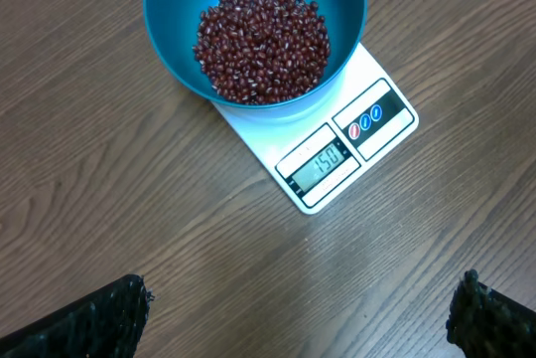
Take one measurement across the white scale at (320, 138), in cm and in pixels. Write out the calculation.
Physical size ~ 15.1 cm
Edge pixels: (261, 161), (379, 65)
Size in pixels = sqrt((379 - 261)**2 + (161 - 65)**2) = 152 px
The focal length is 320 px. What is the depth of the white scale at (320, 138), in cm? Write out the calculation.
Depth = focal length * physical size / size in pixels = 320 * 15.1 / 152 = 31.8 cm
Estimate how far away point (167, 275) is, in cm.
32.0
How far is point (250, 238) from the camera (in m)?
0.325
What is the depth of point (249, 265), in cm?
32.3
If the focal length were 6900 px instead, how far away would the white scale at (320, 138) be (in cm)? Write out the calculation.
Depth = focal length * physical size / size in pixels = 6900 * 15.1 / 152 = 685.5 cm
